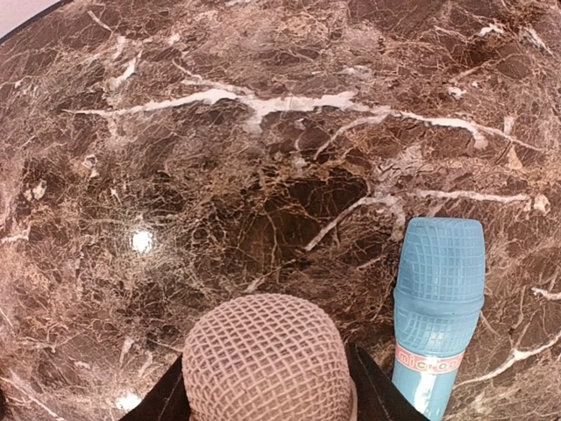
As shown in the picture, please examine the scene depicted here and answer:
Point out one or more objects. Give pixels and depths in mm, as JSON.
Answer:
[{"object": "pink microphone", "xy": [267, 360], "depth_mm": 64}]

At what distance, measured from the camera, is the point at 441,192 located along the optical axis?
0.149 metres

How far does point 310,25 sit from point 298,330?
167mm

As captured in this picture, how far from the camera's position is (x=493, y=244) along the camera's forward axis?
14.4 cm

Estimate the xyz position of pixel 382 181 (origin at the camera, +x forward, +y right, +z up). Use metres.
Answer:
(0.152, 0.059, 0.016)

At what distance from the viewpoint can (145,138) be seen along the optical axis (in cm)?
16.6

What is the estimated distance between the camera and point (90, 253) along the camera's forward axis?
6.64 inches

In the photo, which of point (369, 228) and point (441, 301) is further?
point (369, 228)

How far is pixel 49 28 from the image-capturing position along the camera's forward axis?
0.589 feet

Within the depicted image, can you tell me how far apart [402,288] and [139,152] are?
0.528 feet

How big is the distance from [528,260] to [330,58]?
176mm

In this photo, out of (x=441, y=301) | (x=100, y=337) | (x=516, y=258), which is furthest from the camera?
(x=100, y=337)

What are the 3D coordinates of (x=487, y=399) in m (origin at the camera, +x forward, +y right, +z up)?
(0.141, 0.148, -0.129)

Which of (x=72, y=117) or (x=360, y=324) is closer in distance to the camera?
(x=360, y=324)

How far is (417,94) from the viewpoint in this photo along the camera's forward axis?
0.151 meters

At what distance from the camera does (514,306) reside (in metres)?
0.141

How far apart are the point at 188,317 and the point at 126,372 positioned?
68 millimetres

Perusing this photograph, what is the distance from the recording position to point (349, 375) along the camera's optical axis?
0.072 metres
